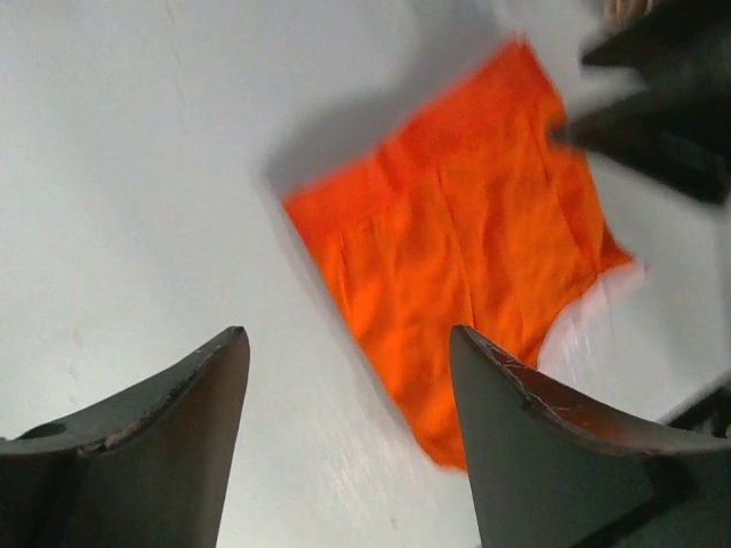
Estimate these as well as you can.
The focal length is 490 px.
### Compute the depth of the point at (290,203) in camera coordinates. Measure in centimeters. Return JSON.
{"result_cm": 25.0}

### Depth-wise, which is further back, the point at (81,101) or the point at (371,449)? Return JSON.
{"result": "point at (371,449)"}

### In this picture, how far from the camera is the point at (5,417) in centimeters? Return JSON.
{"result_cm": 23.4}

